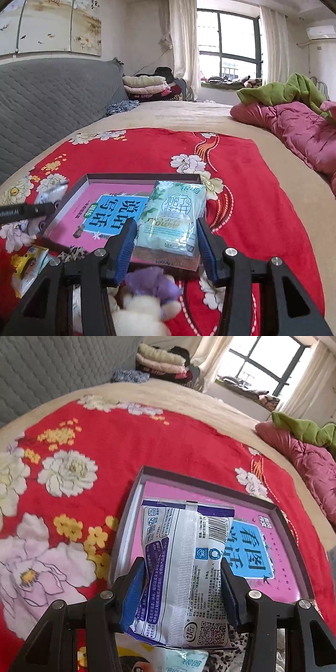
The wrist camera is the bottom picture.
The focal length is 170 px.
Operator: Which is further into the scene, the red floral blanket at pixel (143, 446) or the shallow grey box at pixel (130, 518)?
Robot: the red floral blanket
Operator: Kindly provide the distance between the spot at (212, 397) and the spot at (247, 418). Round it.
Robot: 1.37 m
Operator: Quick one: depth of the spot at (71, 577)? Round it.
Robot: 0.15 m
Operator: Estimate the real-world distance between the shallow grey box at pixel (130, 518) and the spot at (131, 445). Round it.
Robot: 0.20 m
Operator: Depth to the spot at (146, 652), please. Round it.
Robot: 0.11 m
Operator: nearer the camera? the spot at (212, 397) or the spot at (131, 445)
Robot: the spot at (131, 445)
Operator: camera to the spot at (309, 594) longer than camera to the spot at (247, 418)?
Robot: nope
Operator: What distance separates the spot at (322, 475) from the camera? Round it.
Robot: 0.62 m
